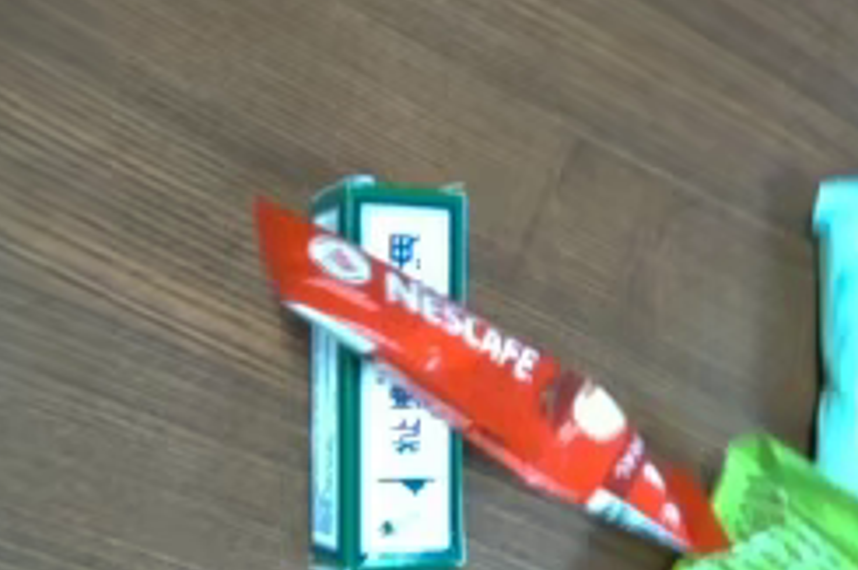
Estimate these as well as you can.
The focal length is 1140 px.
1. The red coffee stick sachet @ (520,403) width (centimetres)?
approximately 2.6 centimetres
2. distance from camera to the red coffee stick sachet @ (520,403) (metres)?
approximately 0.283 metres
